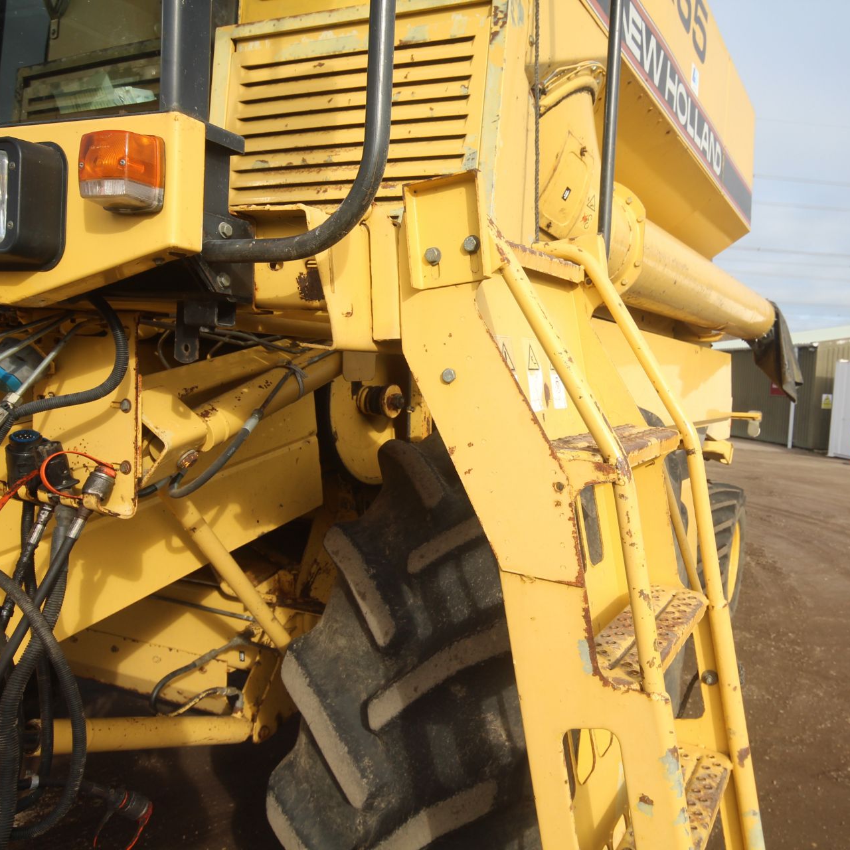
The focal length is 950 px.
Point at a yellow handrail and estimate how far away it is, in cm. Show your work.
Pixel: (611, 456)
Edges: (496, 235), (664, 690)
Apparent size = √((664 - 496)² + (690 - 235)²) = 485 px
True size ≈ 73.8 cm
Distance = focal length · true size / apparent size = 950 · 73.8 / 485 = 144.6 cm
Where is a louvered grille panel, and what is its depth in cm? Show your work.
Pixel: (330, 105)
Edges: (233, 130), (483, 69)
Apparent size = √((483 - 233)² + (130 - 69)²) = 257 px
True size ≈ 52.4 cm
Distance = focal length · true size / apparent size = 950 · 52.4 / 257 = 193.7 cm
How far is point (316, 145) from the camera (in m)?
1.941
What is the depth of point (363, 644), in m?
1.705
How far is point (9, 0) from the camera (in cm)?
189.8
